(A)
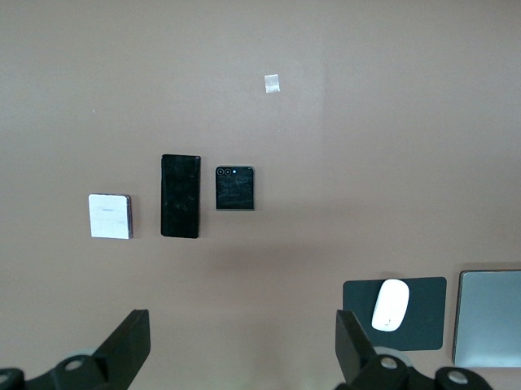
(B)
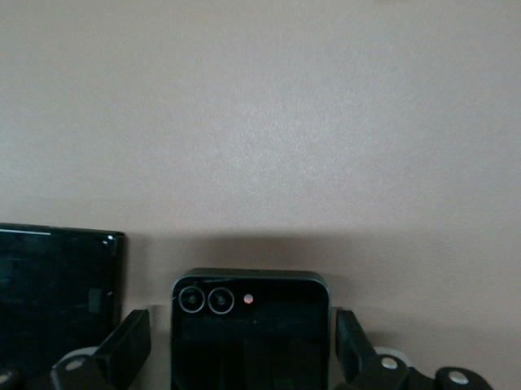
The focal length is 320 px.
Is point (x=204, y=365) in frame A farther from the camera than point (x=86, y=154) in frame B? Yes
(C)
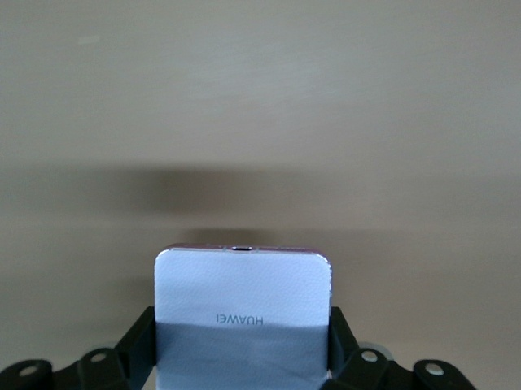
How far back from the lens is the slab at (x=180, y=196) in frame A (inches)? 23.2 inches
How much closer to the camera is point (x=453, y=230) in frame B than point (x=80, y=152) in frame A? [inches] 17.2 inches
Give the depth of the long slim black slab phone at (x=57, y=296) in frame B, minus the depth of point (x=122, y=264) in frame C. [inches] -2.0 inches
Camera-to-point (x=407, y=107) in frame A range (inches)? 22.2 inches
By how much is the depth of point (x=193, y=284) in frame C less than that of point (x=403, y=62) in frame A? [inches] 16.7 inches
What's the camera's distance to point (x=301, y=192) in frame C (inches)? 8.1 inches
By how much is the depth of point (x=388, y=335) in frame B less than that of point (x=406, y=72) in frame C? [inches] 1.8 inches
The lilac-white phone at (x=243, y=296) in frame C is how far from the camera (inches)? 4.9 inches
